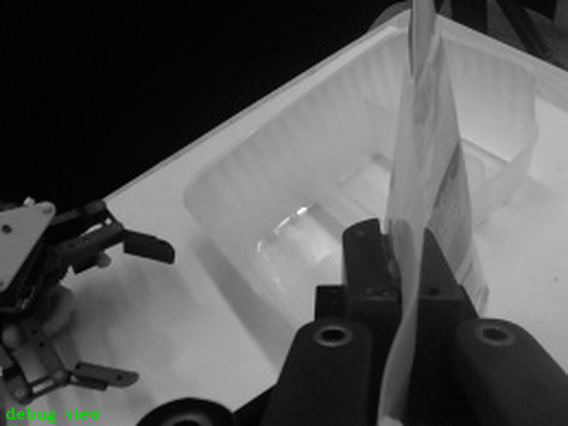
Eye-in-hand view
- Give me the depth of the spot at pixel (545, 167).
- Approx. 35.7 cm
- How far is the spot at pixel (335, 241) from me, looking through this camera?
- Approx. 38.5 cm
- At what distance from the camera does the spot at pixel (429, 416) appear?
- Approx. 7.6 cm
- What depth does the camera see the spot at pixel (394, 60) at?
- Approx. 39.5 cm
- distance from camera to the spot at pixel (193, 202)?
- Approx. 34.6 cm
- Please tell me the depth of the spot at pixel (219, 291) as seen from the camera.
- Approx. 39.7 cm
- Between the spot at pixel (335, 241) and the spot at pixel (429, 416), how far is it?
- Approx. 31.0 cm
